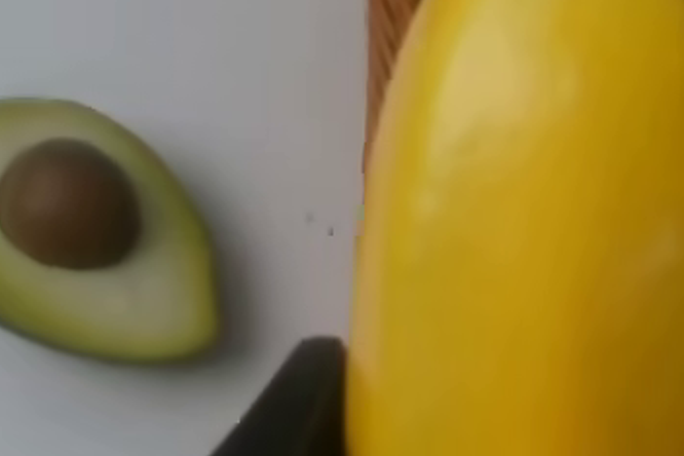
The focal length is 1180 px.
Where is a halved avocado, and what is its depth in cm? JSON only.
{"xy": [71, 227], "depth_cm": 31.7}
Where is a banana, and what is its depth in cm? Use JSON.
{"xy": [548, 199], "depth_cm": 8.0}
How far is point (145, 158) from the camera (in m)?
0.346
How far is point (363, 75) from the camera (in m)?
0.411
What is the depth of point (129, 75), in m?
0.388
